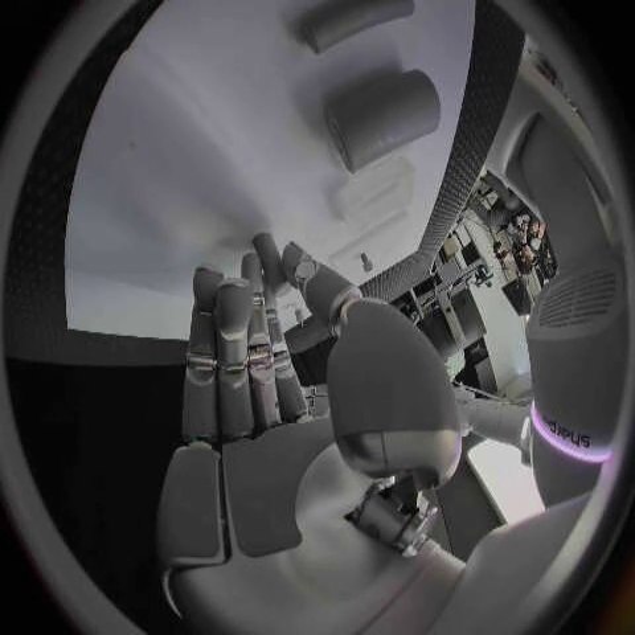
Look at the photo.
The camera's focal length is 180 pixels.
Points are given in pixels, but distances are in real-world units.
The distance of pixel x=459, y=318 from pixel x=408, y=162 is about 1.48 m.
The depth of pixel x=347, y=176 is 0.12 m.
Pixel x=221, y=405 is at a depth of 0.08 m.
